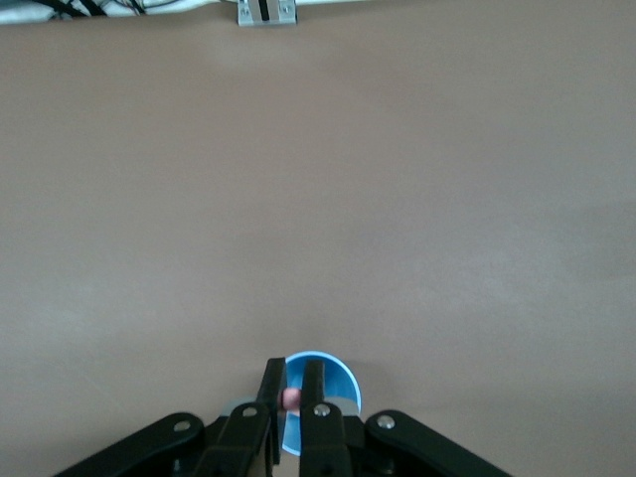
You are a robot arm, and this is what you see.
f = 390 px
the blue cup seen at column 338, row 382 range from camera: 32.0 centimeters.
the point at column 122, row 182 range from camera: 46.1 centimeters.
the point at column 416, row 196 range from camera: 45.3 centimeters.
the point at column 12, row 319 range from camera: 41.6 centimeters.
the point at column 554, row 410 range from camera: 38.8 centimeters.
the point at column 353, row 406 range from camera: 19.6 centimeters.
